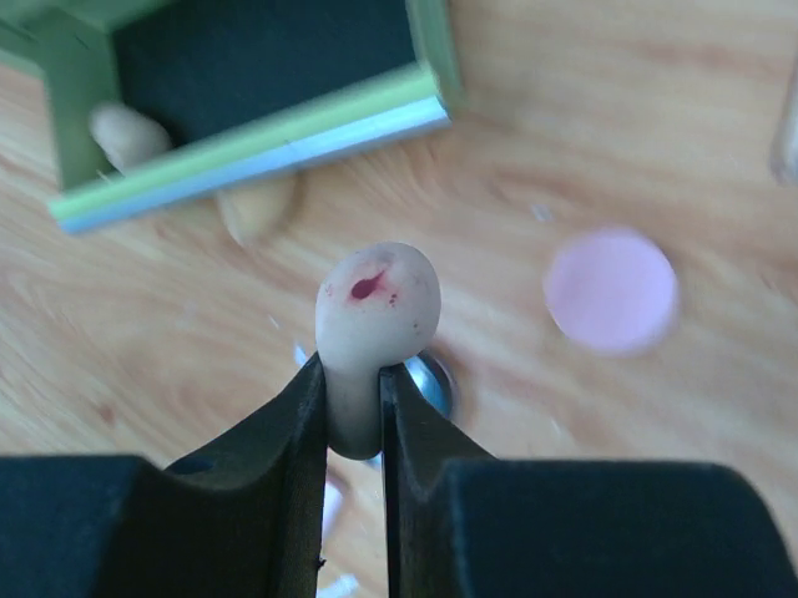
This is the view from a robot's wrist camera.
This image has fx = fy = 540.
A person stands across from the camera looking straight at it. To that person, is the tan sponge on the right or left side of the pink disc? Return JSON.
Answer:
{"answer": "right"}
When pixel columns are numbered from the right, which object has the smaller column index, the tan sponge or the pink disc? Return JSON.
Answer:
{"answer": "the pink disc"}
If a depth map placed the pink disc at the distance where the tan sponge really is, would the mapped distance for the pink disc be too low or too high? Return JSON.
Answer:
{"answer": "too low"}
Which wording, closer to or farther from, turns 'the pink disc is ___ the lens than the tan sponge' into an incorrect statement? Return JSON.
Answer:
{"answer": "closer to"}
